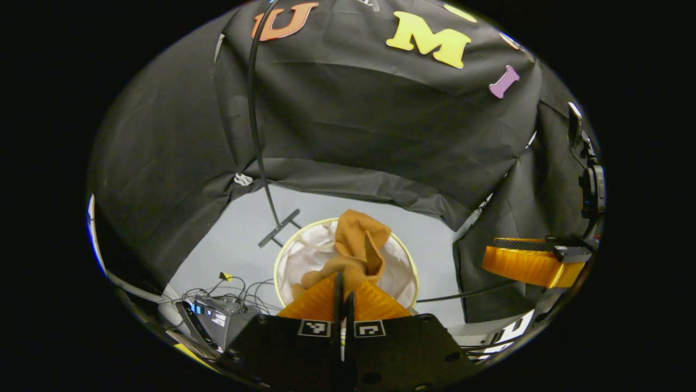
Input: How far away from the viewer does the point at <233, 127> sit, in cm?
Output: about 65.2cm
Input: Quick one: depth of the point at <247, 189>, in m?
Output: about 0.992m
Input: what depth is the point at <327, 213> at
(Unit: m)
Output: about 1.031m
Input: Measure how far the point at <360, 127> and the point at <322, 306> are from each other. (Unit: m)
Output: about 0.731m
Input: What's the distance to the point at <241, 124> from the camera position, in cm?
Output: about 66.0cm
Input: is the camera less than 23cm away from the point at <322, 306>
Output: yes
